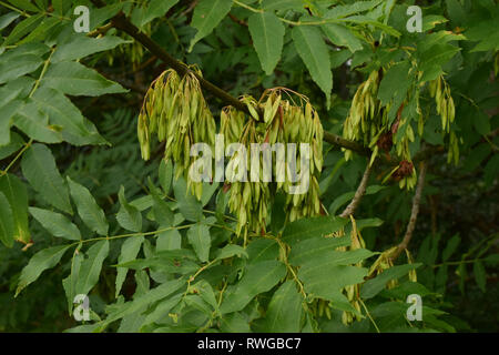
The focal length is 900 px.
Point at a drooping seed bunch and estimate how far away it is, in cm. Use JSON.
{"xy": [282, 165], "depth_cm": 93.5}
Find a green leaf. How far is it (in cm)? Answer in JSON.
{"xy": [79, 80], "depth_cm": 87.1}
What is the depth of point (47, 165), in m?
0.887
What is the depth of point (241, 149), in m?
0.930
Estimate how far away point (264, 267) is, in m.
0.942
